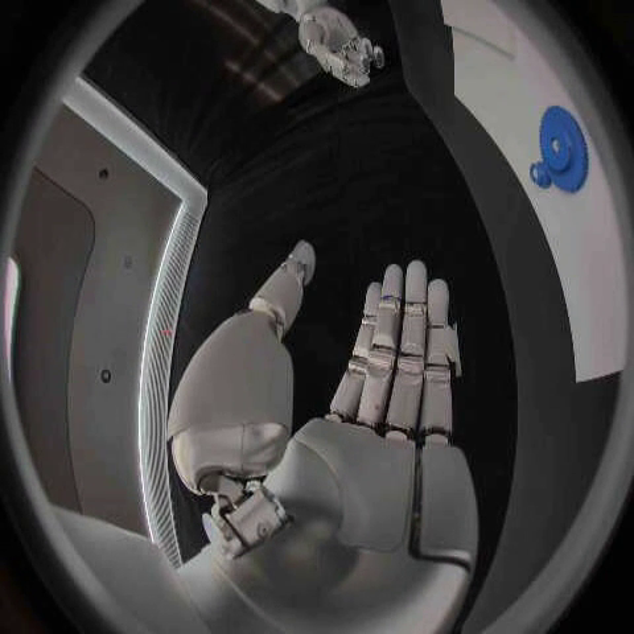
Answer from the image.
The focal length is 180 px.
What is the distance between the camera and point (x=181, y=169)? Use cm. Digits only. 119
